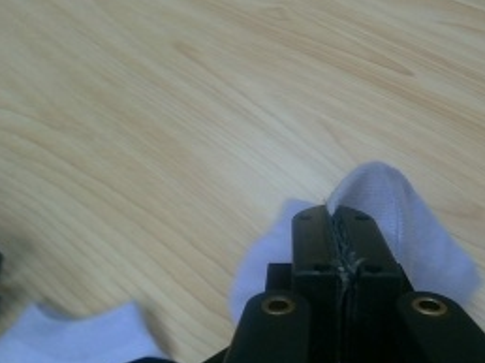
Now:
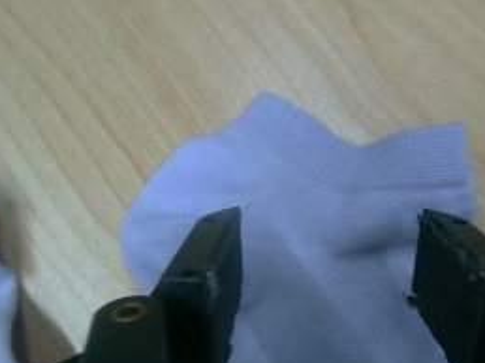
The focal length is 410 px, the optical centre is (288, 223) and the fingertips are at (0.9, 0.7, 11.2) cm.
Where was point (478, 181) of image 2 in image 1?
[444, 225]
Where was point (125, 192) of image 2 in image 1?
[222, 287]
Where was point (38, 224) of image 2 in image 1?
[172, 321]
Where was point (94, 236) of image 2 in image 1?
[212, 320]
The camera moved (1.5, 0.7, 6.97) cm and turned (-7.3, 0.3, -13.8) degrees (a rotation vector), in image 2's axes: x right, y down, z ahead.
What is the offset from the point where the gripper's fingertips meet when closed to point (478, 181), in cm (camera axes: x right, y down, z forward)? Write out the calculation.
Same point in image 1: (444, 225)
Lens distortion: small
With the camera's turn undone = (444, 225) rotated by (7.3, -0.3, 13.8) degrees = (443, 210)
Parallax in x = 443 - 478 = -35 px
Pixels from centre = 443 - 288 = 155 px
Depth = (focal length × move right - pixels from centre × move ahead) / parallax = (410 × 1.5 - 155 × 6.97) / (-35) = (615 - 1080.35) / (-35) = -465.35 / (-35) = 13.3 cm
Right of the camera = (x - centre x) × depth / focal length = (478 - 288) × 13.3 / 410 = 6.2 cm
Down from the camera = (y - centre y) × depth / focal length = (181 - 223) × 13.3 / 410 = -1.4 cm
From the fingertips = (right, down, depth) - fingertips = (6.2, -1.4, 13.3) - (0.9, 0.7, 11.2) = (5.3, -2.1, 2.1) cm
Would the fingertips close on that exact spot? no
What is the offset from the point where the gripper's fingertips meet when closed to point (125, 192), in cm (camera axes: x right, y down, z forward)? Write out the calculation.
Same point in image 1: (222, 287)
Lens distortion: small
With the camera's turn undone = (222, 287) rotated by (7.3, -0.3, 13.8) degrees = (213, 217)
Parallax in x = 213 - 125 = 88 px
Pixels from centre = 213 - 288 = -75 px
Depth = (focal length × move right - pixels from centre × move ahead) / parallax = (410 × 1.5 - (-75) × 6.97) / 88 = (615 - (-522.75)) / 88 = 1137.75 / 88 = 12.9 cm
Right of the camera = (x - centre x) × depth / focal length = (125 - 288) × 12.9 / 410 = -5.1 cm
Down from the camera = (y - centre y) × depth / focal length = (192 - 223) × 12.9 / 410 = -1.0 cm
From the fingertips = (right, down, depth) - fingertips = (-5.1, -1.0, 12.9) - (0.9, 0.7, 11.2) = (-6.0, -1.7, 1.7) cm
Would the fingertips close on that exact spot? no
